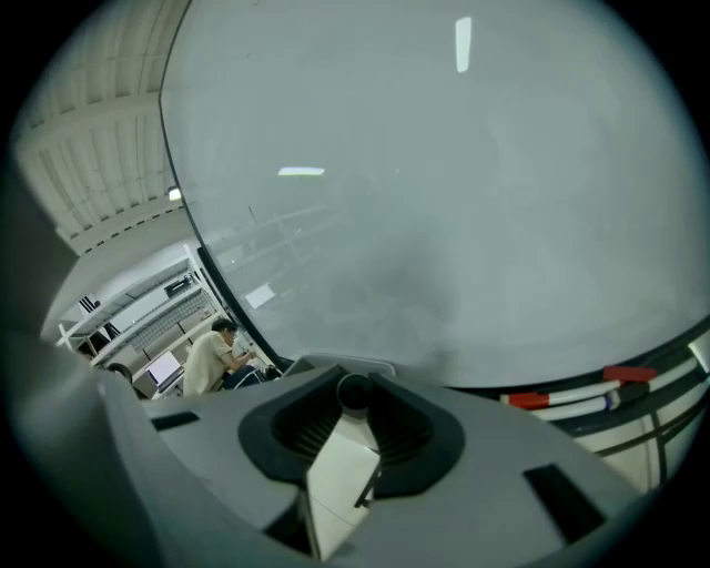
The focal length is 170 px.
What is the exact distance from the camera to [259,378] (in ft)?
3.708

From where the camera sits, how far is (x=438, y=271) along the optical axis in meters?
0.087

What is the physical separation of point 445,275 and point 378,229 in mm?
46

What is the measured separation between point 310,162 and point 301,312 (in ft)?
0.493

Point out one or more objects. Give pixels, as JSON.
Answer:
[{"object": "marker", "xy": [355, 392]}, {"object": "red-capped markers", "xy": [577, 394]}]

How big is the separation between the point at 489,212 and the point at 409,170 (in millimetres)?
42

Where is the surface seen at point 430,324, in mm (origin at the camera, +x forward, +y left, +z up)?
(107, -52, -28)

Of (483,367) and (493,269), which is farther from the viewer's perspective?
(483,367)

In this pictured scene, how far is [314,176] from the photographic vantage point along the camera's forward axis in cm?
9.4

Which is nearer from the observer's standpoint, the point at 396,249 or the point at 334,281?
the point at 396,249

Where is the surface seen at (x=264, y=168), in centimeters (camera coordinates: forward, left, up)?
(10.9, 7.2, 9.1)

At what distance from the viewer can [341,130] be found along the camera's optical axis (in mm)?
72

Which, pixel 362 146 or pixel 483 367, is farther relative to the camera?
pixel 483 367

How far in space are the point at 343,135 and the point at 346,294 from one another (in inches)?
4.21

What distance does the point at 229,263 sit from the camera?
0.245 m

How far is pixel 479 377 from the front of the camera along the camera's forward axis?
0.349 feet

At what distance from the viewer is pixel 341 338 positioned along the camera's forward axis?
0.567 feet

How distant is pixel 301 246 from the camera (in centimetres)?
13.2
